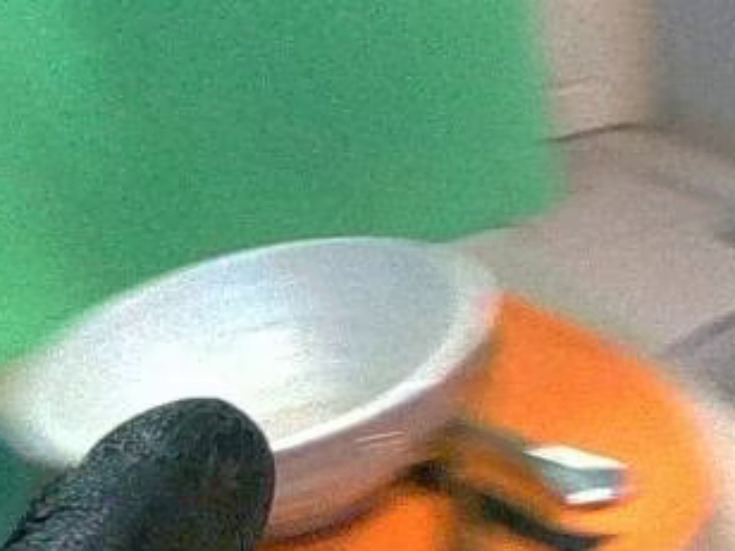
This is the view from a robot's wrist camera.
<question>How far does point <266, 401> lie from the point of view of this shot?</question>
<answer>Around 383 millimetres</answer>
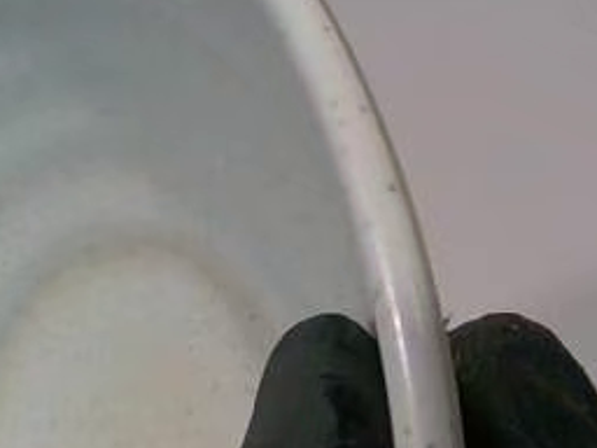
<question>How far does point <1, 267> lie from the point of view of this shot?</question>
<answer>Around 151 millimetres</answer>
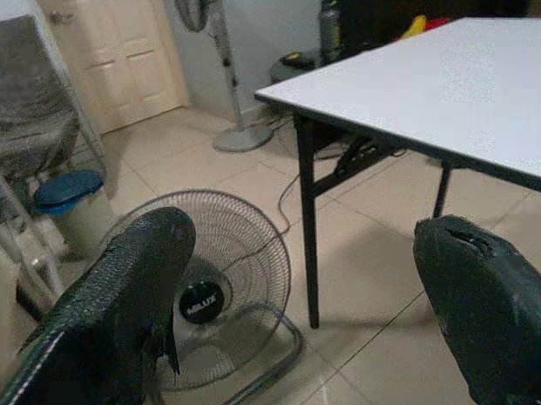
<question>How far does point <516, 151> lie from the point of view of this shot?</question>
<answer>Around 367 millimetres</answer>
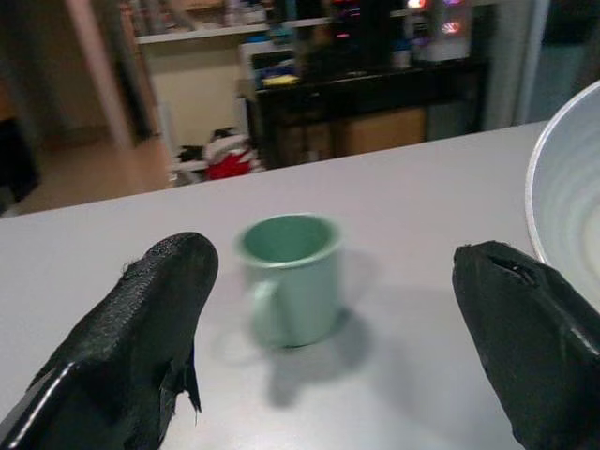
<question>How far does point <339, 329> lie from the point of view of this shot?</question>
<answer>Around 322 millimetres</answer>
